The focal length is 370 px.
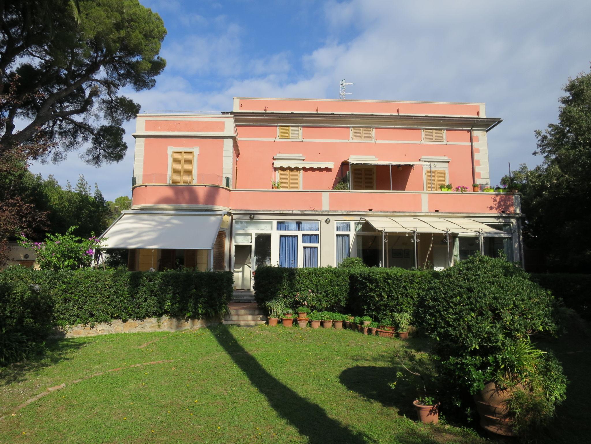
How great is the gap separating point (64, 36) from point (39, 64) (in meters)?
3.00

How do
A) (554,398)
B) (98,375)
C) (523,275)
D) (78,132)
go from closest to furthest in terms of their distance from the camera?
(554,398)
(523,275)
(98,375)
(78,132)

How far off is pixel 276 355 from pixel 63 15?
17.6 m

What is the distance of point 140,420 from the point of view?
4.83 metres

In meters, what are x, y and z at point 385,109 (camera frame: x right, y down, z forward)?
(4.60, -5.74, 18.95)

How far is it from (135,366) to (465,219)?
13.9 meters

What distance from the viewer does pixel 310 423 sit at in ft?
15.5

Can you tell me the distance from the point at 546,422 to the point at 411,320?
564cm

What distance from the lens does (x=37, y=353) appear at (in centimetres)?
801

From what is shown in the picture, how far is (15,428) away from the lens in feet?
15.3

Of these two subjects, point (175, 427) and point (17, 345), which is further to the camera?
point (17, 345)

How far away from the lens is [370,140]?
60.1 feet

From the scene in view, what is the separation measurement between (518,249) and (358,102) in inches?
400

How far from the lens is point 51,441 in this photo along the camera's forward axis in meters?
4.32

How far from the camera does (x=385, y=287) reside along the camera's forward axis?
33.3ft

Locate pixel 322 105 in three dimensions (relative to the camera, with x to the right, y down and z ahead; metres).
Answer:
(1.40, -5.97, 19.00)

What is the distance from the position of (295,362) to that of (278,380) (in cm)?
107

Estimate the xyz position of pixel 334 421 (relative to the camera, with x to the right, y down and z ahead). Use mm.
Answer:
(495, 2542, 4730)

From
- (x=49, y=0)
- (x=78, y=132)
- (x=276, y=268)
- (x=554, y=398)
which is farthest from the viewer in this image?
(x=78, y=132)

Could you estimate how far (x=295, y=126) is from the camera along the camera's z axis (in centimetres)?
1828

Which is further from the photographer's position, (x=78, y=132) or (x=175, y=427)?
(x=78, y=132)

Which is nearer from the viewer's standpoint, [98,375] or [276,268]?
[98,375]

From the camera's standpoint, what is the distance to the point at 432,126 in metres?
18.6
